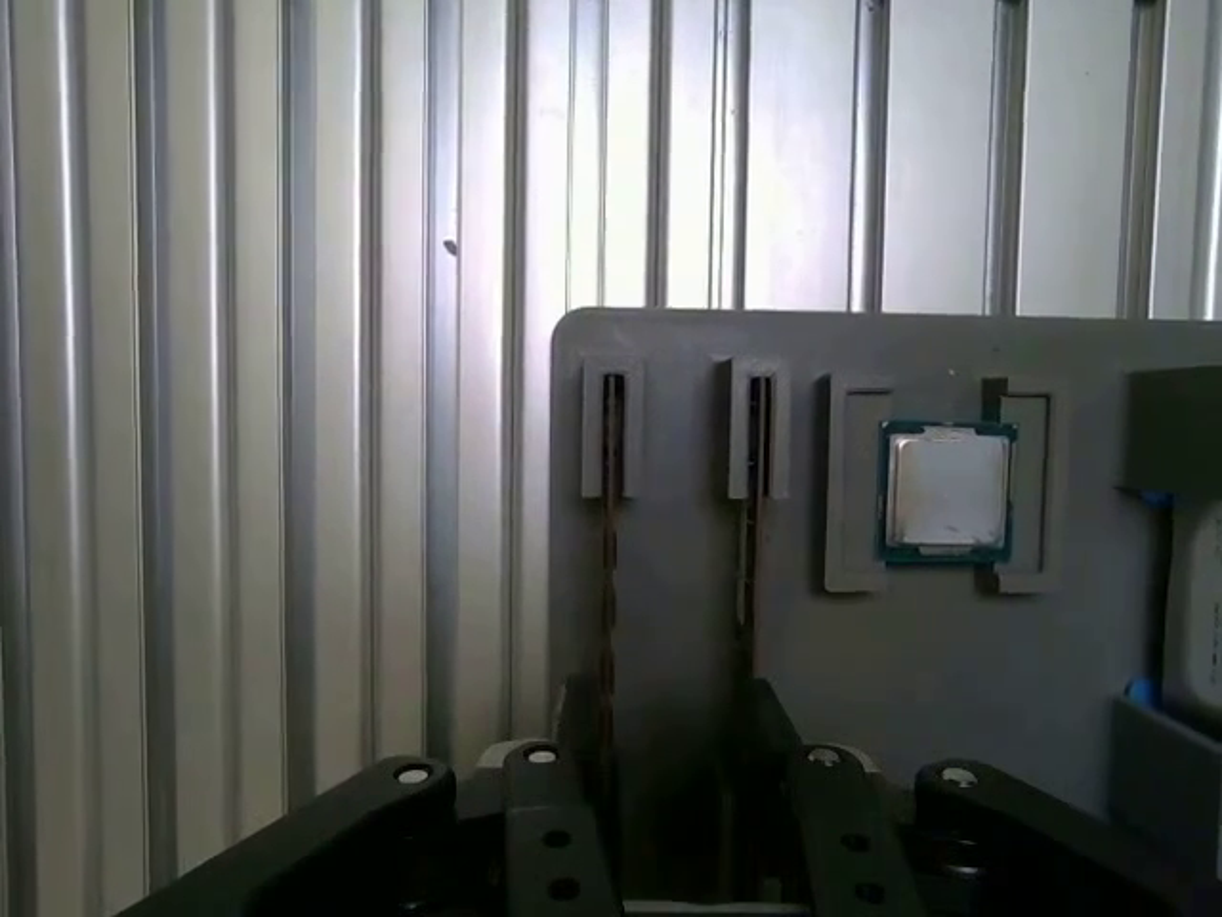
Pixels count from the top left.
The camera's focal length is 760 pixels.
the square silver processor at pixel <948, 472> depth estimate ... 7.7 inches
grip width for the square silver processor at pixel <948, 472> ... 1.2 inches
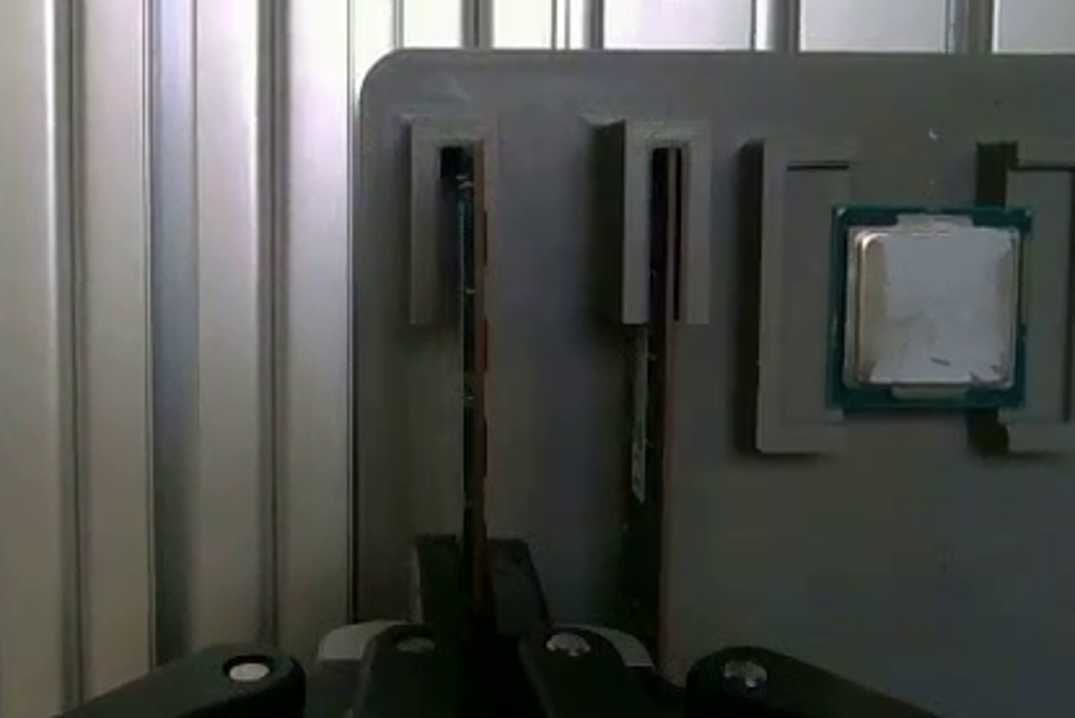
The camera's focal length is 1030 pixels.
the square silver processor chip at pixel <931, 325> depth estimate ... 7.2 inches
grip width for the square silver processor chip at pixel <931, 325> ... 1.2 inches
